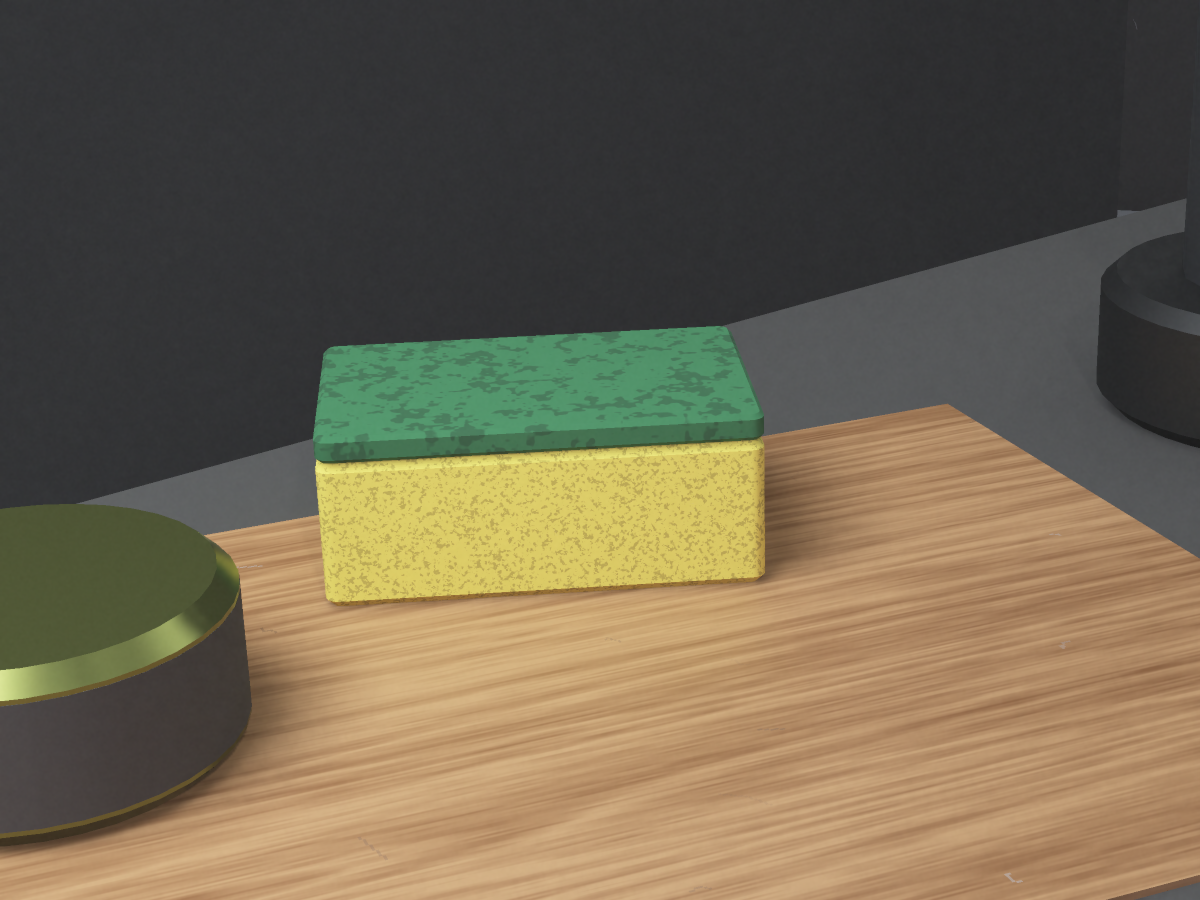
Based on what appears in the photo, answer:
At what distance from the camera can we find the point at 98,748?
410mm

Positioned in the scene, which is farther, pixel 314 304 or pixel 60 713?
pixel 314 304

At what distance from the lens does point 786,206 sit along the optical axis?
1106 millimetres

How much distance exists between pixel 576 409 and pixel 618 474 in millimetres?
17

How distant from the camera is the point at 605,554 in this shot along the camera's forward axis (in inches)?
19.82

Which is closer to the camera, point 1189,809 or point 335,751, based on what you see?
point 1189,809

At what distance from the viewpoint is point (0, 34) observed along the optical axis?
0.845 metres

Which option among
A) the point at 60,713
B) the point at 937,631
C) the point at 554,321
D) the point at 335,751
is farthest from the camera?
the point at 554,321

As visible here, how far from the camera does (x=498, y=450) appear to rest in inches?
19.40

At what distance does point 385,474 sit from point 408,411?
1.8 cm

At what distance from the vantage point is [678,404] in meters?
0.502

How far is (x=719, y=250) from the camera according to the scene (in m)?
1.088

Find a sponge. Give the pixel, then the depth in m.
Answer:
[538, 466], 0.495 m

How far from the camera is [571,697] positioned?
1.515 ft

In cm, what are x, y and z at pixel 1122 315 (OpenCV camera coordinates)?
(13.4, -3.4, 58.9)

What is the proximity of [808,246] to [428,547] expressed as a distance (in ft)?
2.129

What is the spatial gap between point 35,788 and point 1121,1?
93.5 cm

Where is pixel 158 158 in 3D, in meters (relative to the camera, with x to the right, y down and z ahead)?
(-0.173, -0.114, 0.898)
